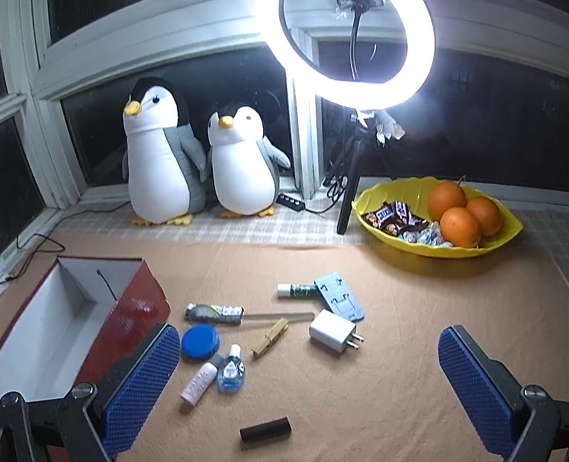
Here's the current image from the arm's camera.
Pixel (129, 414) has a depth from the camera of 2.8 inches.
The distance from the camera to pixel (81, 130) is 27.2 inches.
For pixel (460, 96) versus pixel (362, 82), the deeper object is pixel (460, 96).
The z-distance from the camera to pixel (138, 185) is 22.6 inches.
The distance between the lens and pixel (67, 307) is 16.0 inches.
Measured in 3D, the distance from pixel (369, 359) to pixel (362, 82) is 14.6 inches.
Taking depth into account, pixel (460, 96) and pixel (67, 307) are 32.1 inches apart.
